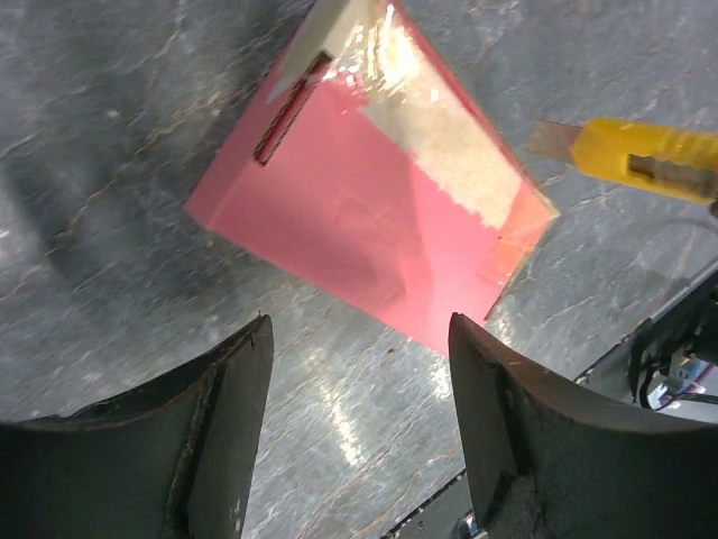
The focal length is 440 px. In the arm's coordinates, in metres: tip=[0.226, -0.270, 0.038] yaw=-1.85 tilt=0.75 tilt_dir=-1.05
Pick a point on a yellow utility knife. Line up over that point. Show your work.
Yellow utility knife: pixel (669, 162)
Going straight down, the gripper lands at: (317, 297)
Error right in the picture ≈ 0.066 m
Error up in the picture ≈ 0.055 m
Picture right, in the arm's axes = (cos(yaw), sin(yaw)) = (cos(-1.85), sin(-1.85)) = (-0.276, -0.961)
Picture up, in the arm's axes = (-sin(yaw), cos(yaw)) = (0.961, -0.276)
Move = error right * picture right + error up * picture up = 0.066 * (-0.276, -0.961) + 0.055 * (0.961, -0.276) = (0.035, -0.079) m
New position = tip + move = (0.226, -0.270) + (0.035, -0.079) = (0.261, -0.349) m
Length of the move = sqrt(0.035^2 + (-0.079)^2) = 0.086 m
Lined up before moving (within 0.02 m)? 0.086 >= 0.02, so no
